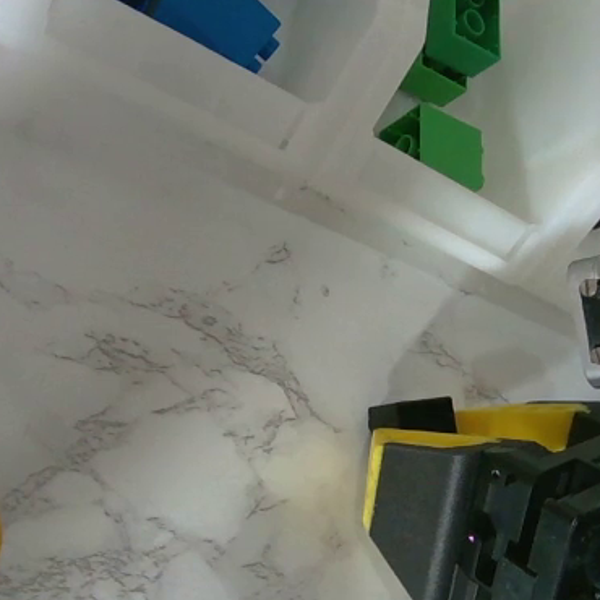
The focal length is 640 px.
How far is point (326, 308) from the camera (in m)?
0.278
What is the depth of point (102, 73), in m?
0.211
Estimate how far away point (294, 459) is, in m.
0.253
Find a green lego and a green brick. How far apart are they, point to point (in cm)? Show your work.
Green lego: at (427, 133), depth ~ 28.3 cm
Green brick: at (462, 39), depth ~ 29.1 cm
Difference in the image plane ~ 4.9 cm
Depth difference = 29.1 - 28.3 = 0.8 cm
Distance = sqrt(difference in the image plane**2 + depth difference**2) = sqrt(4.9**2 + 0.8**2) = 5.0 cm
